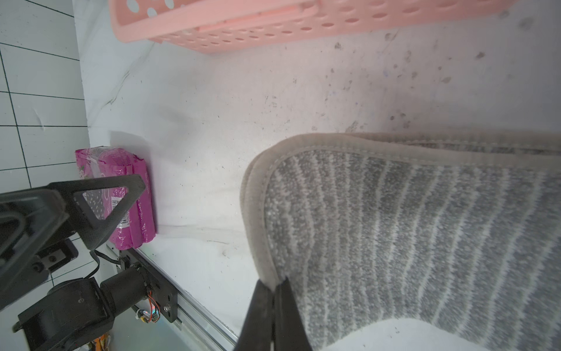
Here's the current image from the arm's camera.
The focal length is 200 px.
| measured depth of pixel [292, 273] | 3.3 inches |
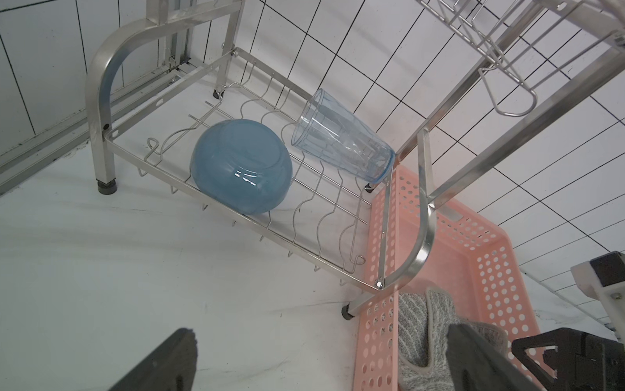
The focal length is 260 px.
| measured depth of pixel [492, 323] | 16.6 inches |
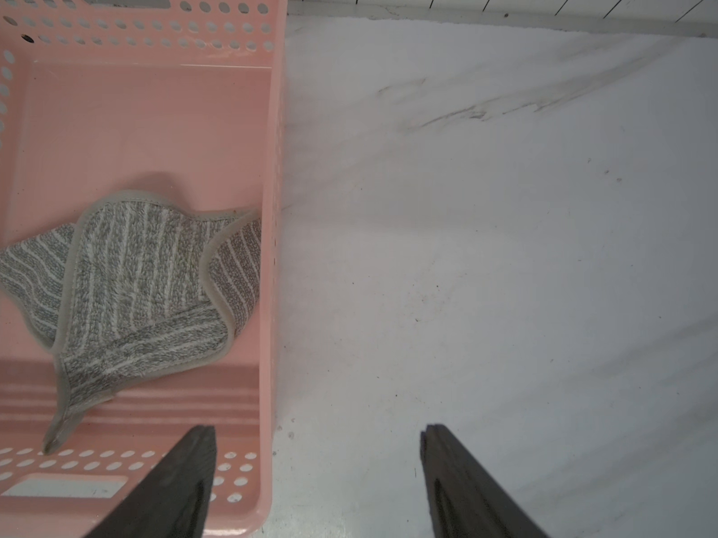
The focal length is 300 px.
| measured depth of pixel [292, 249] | 10.1 inches |
